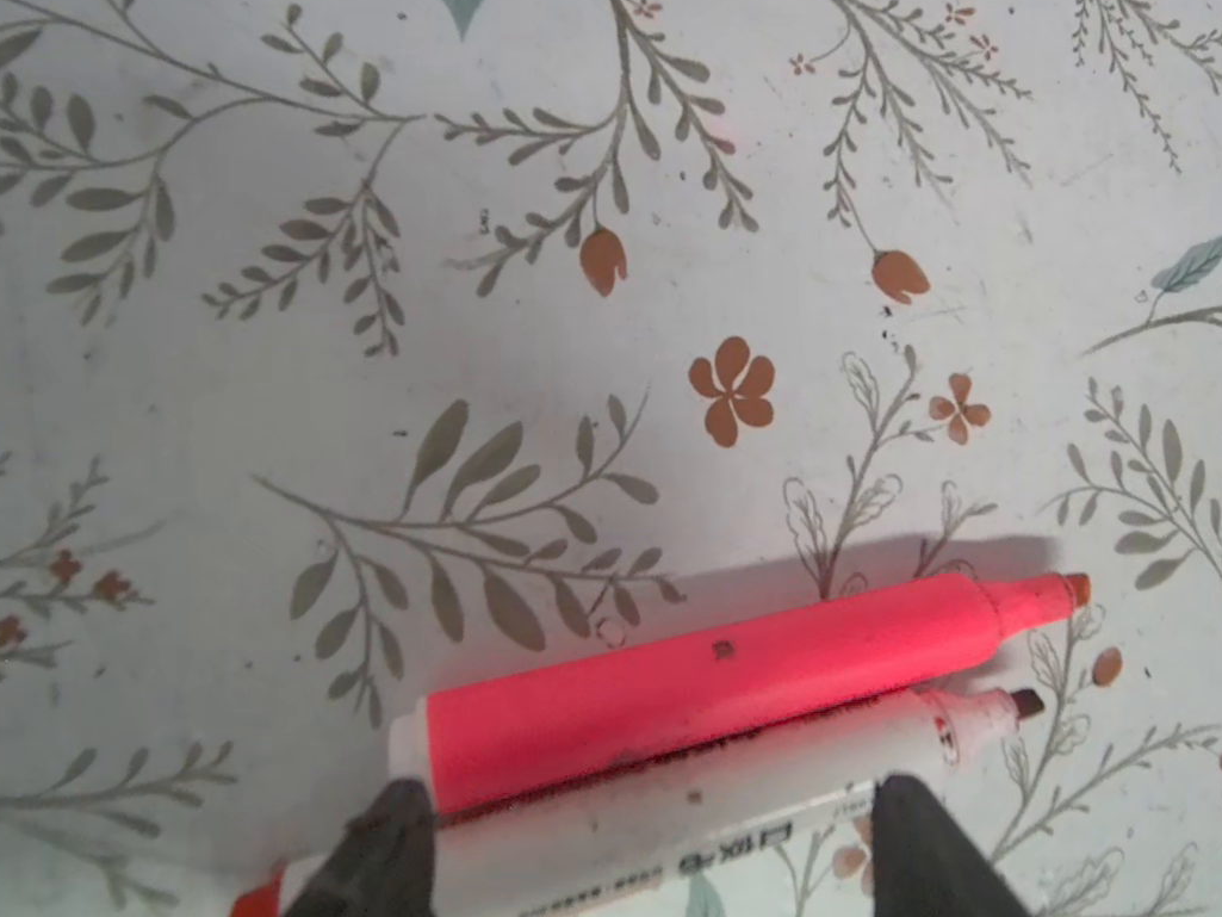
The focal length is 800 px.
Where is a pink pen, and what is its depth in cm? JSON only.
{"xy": [503, 738], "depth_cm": 11.5}
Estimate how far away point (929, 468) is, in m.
0.150
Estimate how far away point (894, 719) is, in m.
0.131
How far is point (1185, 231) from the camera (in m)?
0.170
